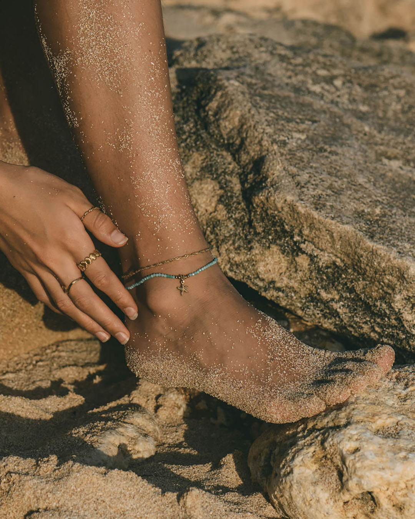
> how far away is the gold anklet at pixel (163, 262) from the camera in this shot
Approximately 63.0 cm
> How long is the gold anklet at pixel (163, 262) at its longest point?
Approximately 8.1 cm
